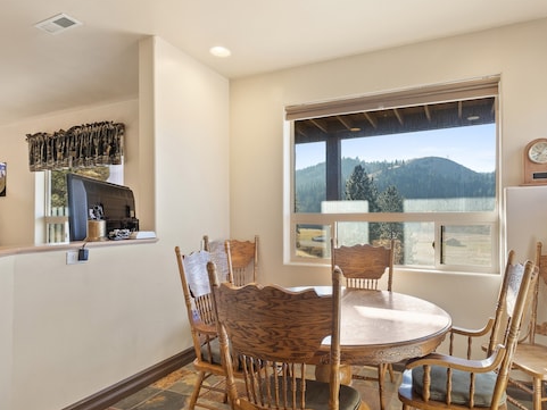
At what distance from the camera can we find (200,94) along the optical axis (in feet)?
10.6

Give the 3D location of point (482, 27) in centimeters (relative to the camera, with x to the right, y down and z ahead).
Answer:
(159, -134, 239)

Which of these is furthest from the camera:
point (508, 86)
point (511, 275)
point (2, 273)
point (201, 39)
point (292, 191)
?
point (292, 191)

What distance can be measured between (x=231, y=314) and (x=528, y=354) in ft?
5.93

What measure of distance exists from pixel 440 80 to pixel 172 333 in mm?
3039

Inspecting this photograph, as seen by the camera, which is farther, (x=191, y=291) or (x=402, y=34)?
(x=402, y=34)

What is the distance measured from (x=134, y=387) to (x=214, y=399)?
61 centimetres

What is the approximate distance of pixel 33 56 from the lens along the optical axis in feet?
10.8

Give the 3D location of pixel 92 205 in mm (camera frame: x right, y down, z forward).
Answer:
(-1225, 5, 2433)

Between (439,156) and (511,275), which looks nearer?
(511,275)

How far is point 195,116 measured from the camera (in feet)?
10.3

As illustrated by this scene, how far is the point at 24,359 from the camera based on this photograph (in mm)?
1929

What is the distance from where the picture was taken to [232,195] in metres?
3.53

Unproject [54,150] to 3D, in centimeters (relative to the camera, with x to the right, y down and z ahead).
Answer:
(-289, -72, 481)

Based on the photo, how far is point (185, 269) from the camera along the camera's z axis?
6.50 feet

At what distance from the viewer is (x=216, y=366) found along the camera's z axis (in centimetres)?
178

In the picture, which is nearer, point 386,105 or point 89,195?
point 89,195

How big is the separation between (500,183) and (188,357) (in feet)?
9.65

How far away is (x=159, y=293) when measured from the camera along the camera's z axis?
2.77 meters

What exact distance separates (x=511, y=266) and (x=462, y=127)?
5.13ft

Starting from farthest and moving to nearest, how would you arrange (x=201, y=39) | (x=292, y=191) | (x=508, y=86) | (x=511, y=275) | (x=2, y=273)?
(x=292, y=191)
(x=201, y=39)
(x=508, y=86)
(x=2, y=273)
(x=511, y=275)

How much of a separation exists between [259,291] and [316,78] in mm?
2561

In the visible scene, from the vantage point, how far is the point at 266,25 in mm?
2547
